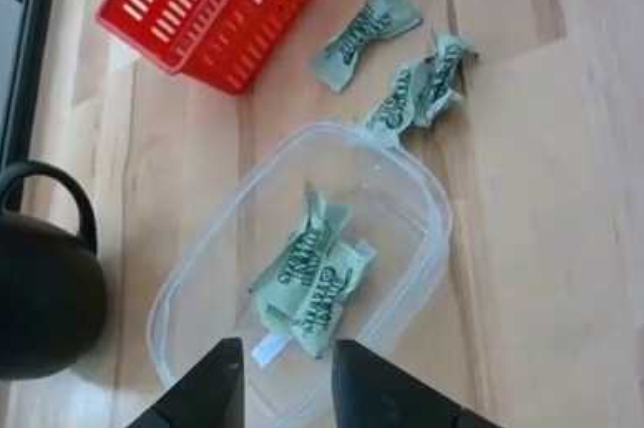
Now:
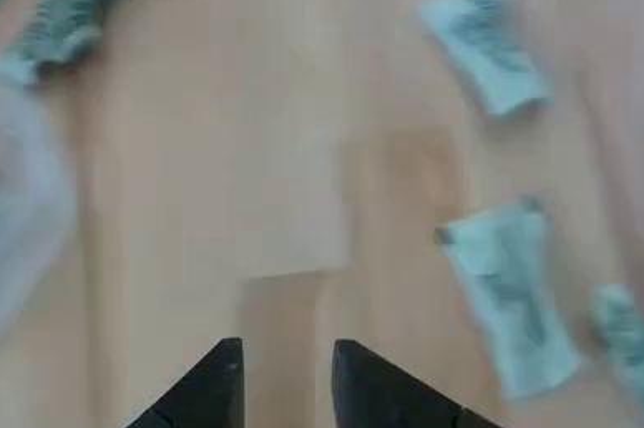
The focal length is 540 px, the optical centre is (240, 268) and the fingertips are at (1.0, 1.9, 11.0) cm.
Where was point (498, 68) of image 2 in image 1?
out of view
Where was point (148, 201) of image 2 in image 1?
[523, 248]
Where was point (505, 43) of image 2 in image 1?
out of view
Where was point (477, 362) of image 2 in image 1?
out of view
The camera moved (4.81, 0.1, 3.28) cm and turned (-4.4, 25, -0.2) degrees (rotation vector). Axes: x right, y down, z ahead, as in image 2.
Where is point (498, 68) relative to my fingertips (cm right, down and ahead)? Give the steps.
In image 1: out of view, so can't triangulate
Estimated depth ~ 18.4 cm
Right of the camera = (x - centre x) * depth / focal length = (498 - 240) * 18.4 / 540 = 8.8 cm
Down from the camera = (y - centre y) * depth / focal length = (68 - 268) * 18.4 / 540 = -6.8 cm
Offset = (right, down, depth) - fingertips = (8.8, -6.8, 18.4) - (1.0, 1.9, 11.0) = (7.8, -8.7, 7.4) cm
Between the fingers? no
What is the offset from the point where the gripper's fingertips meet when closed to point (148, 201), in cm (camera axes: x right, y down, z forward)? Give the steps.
In image 1: (523, 248)
Lens distortion: small
With the camera's turn undone = (523, 248) rotated by (4.4, -25, 0.2) degrees = (266, 211)
Disparity in x = 266 - 148 = 118 px
Pixels from centre = 266 - 240 = 26 px
Depth = (focal length * move right - pixels from centre * move ahead) / disparity = (540 * 4.81 - 26 * 3.28) / 118 = (2597.4 - 85.28) / 118 = 2512.12 / 118 = 21.3 cm
Right of the camera = (x - centre x) * depth / focal length = (148 - 240) * 21.3 / 540 = -3.6 cm
Down from the camera = (y - centre y) * depth / focal length = (201 - 268) * 21.3 / 540 = -2.6 cm
Offset = (right, down, depth) - fingertips = (-3.6, -2.6, 21.3) - (1.0, 1.9, 11.0) = (-4.6, -4.5, 10.3) cm
Between the fingers? no
